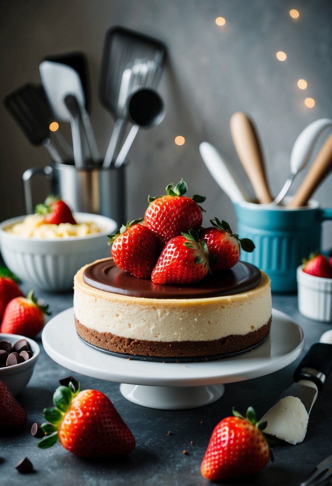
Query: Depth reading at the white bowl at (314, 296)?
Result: 33.2 inches
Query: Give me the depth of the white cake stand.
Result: 24.1 inches
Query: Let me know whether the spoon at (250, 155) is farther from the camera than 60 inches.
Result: no
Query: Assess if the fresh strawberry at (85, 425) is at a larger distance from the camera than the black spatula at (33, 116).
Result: no
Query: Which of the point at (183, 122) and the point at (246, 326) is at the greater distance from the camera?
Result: the point at (183, 122)
